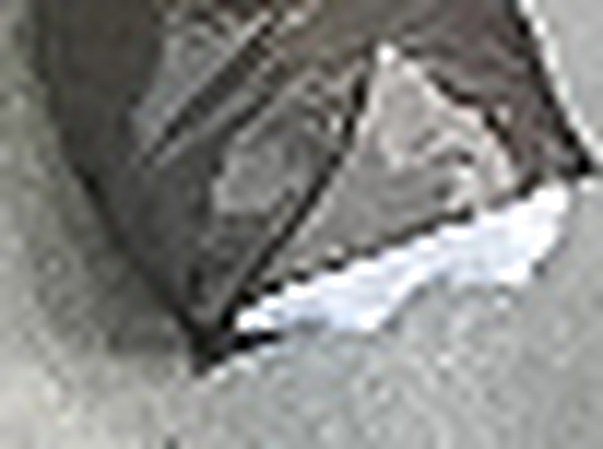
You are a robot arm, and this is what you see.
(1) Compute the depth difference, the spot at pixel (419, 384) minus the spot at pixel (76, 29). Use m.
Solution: 0.253 m
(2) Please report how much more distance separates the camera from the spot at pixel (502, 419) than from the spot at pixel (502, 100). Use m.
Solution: 0.346 m
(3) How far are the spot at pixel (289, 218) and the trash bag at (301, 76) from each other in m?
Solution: 0.078 m
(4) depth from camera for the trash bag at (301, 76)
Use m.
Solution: 0.610 m
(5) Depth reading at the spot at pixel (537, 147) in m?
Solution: 0.645 m
